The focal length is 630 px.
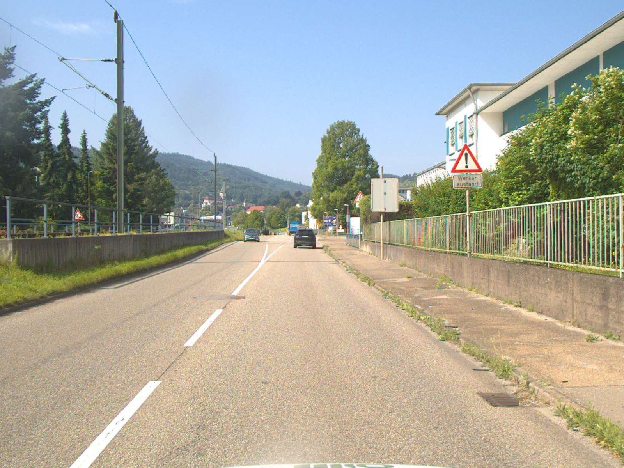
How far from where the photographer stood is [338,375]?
6.85m

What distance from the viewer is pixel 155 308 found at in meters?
12.6

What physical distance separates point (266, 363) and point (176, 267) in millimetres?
19369

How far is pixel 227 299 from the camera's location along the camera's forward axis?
14240 mm

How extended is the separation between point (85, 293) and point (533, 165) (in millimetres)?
10925

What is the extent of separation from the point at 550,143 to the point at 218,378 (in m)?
8.86

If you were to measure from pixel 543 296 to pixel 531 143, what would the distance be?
4495 mm

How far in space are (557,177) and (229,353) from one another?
830 centimetres

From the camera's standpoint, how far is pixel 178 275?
21.4 meters

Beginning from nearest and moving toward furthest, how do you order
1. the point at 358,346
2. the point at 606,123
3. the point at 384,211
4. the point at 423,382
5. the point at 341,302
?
the point at 423,382, the point at 358,346, the point at 606,123, the point at 341,302, the point at 384,211

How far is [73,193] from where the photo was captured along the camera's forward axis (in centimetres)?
7793

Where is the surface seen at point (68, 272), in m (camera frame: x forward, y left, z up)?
(18.32, 7.10, -1.08)

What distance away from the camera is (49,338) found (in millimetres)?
8957

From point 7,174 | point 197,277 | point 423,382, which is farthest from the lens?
point 7,174

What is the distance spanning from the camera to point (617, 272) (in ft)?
29.6

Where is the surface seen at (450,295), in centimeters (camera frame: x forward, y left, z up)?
(1461, -321, -135)

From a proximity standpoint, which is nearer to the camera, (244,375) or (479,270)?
(244,375)

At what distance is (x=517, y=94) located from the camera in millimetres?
27990

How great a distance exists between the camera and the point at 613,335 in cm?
850

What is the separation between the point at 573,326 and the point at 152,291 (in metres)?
10.2

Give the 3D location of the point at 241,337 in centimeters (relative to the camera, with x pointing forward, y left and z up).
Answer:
(927, 103, -145)

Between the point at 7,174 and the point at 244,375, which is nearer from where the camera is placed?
the point at 244,375

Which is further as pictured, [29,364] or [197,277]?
[197,277]
